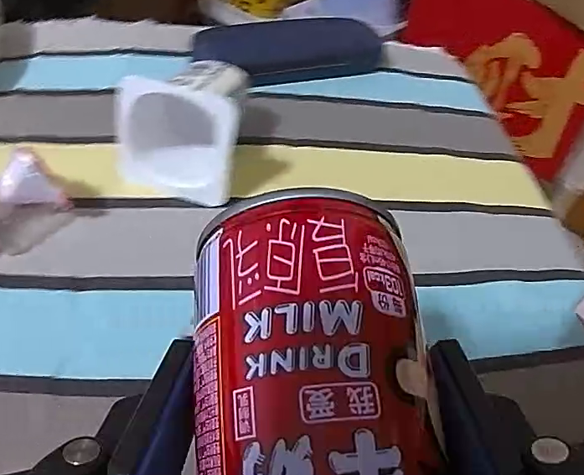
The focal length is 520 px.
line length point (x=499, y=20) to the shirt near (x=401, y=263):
No shirt in this image
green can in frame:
No
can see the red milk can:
Yes
